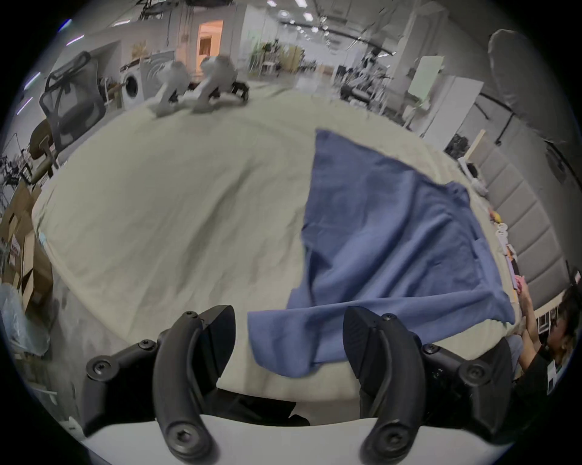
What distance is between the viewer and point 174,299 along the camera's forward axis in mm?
124

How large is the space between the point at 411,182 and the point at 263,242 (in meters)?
0.340

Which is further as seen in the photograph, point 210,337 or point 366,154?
point 366,154

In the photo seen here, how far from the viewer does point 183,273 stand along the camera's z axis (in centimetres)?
13.9

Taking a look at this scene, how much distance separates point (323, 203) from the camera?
220mm

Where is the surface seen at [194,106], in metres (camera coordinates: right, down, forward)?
(-0.270, -0.356, 0.347)

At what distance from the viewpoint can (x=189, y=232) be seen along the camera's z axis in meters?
0.164

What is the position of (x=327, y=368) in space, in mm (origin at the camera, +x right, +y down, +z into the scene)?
(31, 115, 114)

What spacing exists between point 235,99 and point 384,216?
0.569m

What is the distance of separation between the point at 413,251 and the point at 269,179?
22.4 cm

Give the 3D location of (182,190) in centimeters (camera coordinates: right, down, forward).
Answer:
(-14.2, -5.6, 19.4)

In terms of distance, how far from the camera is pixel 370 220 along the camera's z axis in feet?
0.717

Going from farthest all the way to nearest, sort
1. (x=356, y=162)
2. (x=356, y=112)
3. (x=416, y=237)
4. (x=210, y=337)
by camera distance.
1. (x=356, y=112)
2. (x=356, y=162)
3. (x=416, y=237)
4. (x=210, y=337)

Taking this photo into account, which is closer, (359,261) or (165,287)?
(165,287)

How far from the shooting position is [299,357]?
0.114m

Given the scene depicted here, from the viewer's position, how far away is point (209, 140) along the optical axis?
27.0cm

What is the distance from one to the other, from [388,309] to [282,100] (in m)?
0.654

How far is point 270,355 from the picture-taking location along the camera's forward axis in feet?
0.367

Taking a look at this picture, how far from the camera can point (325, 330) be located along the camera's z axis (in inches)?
5.27

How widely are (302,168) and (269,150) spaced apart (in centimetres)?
7.2

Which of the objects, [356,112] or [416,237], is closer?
[416,237]

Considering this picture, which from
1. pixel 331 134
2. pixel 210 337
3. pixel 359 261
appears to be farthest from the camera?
pixel 331 134

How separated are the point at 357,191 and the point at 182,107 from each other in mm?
557
